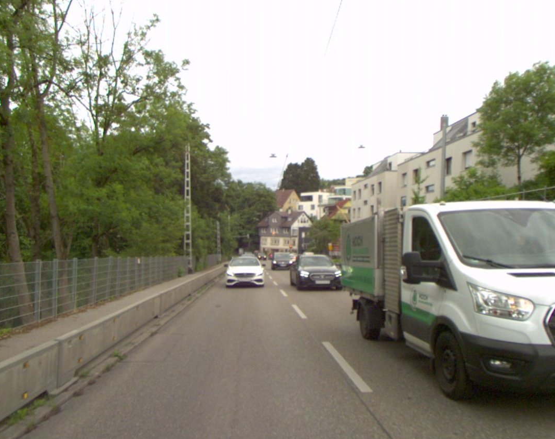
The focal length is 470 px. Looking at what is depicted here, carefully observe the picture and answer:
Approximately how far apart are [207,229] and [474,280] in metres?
35.5

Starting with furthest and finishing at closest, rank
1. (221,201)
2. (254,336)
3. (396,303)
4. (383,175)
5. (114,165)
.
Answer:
1. (383,175)
2. (221,201)
3. (114,165)
4. (254,336)
5. (396,303)

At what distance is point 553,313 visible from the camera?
5.01 metres

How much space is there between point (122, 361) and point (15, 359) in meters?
1.59

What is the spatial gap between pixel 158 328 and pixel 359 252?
4786mm

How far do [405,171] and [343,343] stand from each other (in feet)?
149

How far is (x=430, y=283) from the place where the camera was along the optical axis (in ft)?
18.7

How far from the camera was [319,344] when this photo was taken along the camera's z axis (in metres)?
8.57

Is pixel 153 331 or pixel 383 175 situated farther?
pixel 383 175

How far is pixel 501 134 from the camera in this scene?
28.4m

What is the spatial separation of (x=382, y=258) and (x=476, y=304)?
7.07ft

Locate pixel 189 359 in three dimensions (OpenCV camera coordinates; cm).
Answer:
(-144, 226, 738)

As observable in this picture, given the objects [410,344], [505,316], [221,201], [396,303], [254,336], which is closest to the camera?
[505,316]

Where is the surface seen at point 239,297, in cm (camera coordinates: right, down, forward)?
(-147, 296, 1740)

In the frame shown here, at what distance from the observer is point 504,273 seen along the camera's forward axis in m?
5.95

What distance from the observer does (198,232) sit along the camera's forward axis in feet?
121

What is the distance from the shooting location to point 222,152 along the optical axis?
1768 inches

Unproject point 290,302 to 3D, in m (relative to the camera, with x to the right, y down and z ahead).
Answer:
(0.38, 2.81, 15.68)

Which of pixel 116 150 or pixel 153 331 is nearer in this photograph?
pixel 153 331

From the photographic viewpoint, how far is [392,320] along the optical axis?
665 cm

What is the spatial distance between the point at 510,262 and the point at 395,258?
188 centimetres

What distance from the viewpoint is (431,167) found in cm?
4462
